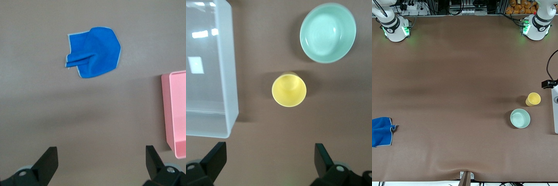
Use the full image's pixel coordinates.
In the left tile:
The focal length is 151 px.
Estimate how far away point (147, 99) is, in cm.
61.7
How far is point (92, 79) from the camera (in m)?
0.596
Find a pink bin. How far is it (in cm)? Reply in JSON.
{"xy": [167, 112], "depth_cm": 58.6}
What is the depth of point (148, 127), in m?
0.636
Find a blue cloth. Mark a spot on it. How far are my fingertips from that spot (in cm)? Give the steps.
Where the fingertips would meet: pixel (102, 148), depth ≈ 16.4 cm
Blue cloth: pixel (94, 52), depth ≈ 56.8 cm
Ahead = object depth − fingertip depth = 56.8 − 16.4 = 40.4 cm
Right of the fingertips ≈ -5.7 cm
Down from the fingertips ≈ -21.7 cm
Distance = √(ahead² + right² + down²) = √(40.4² + (-5.7)² + (-21.7)²) = 46.2 cm
